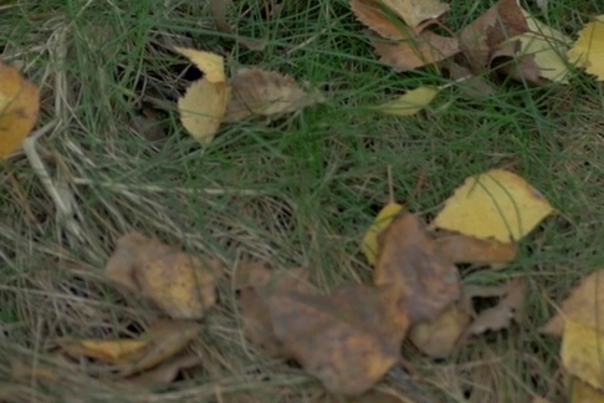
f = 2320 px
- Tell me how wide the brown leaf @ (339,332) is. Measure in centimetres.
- Probably around 3.2 cm.
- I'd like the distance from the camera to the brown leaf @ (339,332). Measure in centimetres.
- Roughly 69.4 cm.
